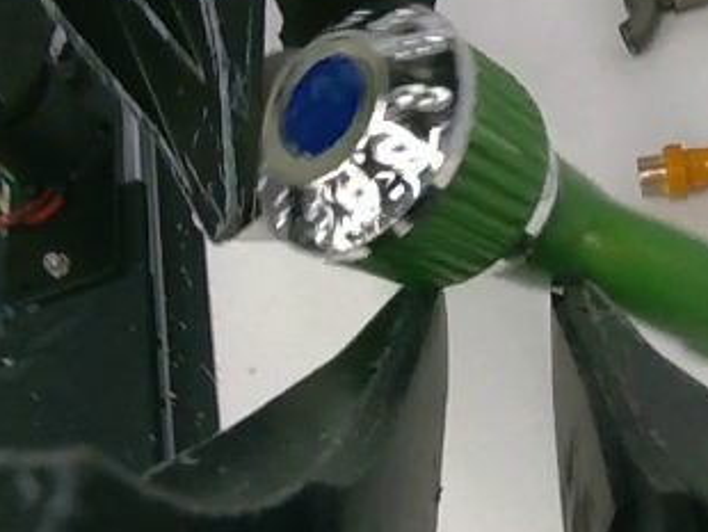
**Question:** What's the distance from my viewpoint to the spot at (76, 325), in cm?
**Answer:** About 51.6 cm.

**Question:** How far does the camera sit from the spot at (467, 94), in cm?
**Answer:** About 13.0 cm.

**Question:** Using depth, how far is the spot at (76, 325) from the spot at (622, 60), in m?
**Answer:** About 0.334 m.

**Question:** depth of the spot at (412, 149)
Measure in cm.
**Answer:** About 13.0 cm.

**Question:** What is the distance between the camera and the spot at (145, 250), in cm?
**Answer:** About 52.8 cm.

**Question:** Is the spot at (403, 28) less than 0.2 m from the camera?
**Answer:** Yes.

